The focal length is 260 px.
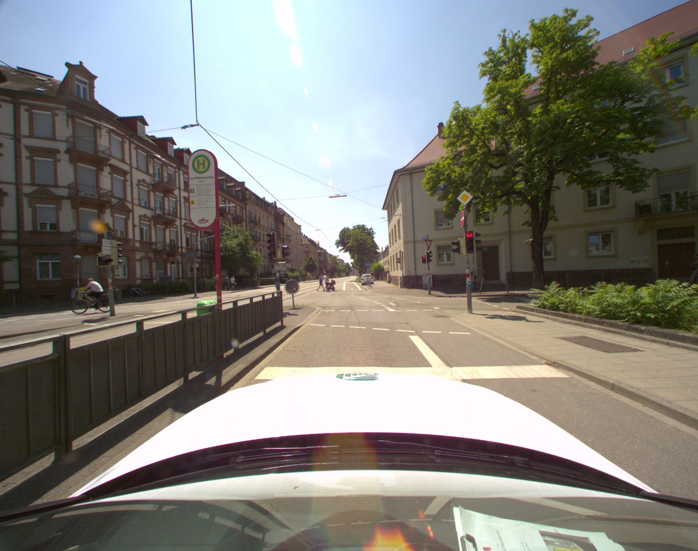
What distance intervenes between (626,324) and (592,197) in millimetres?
16585

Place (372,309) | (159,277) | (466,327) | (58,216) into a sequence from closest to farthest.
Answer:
1. (466,327)
2. (372,309)
3. (58,216)
4. (159,277)

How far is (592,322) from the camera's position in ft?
21.2

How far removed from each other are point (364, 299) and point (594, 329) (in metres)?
11.0

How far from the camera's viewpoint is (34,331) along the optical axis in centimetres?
815

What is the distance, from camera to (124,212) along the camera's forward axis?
24.5 metres

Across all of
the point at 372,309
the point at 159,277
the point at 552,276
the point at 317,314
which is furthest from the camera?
the point at 159,277

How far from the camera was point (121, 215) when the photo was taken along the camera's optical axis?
24329mm

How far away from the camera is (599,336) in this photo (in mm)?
5643

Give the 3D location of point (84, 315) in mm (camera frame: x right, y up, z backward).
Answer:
(-13096, -1978, -12699)

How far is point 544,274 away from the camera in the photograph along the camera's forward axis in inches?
732

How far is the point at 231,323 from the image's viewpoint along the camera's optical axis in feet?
15.7

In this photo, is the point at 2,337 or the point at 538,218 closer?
the point at 2,337

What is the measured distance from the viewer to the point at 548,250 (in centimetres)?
1893

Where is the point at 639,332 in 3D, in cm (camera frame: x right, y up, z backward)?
(585, -119, -536)

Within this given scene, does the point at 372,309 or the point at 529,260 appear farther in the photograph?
the point at 529,260

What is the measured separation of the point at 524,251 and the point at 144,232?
35.9 m

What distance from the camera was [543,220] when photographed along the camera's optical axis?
1565 cm

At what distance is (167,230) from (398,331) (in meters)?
33.2

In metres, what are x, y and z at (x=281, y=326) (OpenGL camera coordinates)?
(-2.04, -1.45, -7.36)

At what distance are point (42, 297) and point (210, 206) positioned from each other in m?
26.6

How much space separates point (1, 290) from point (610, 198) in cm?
4270

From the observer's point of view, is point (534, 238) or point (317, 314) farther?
point (534, 238)
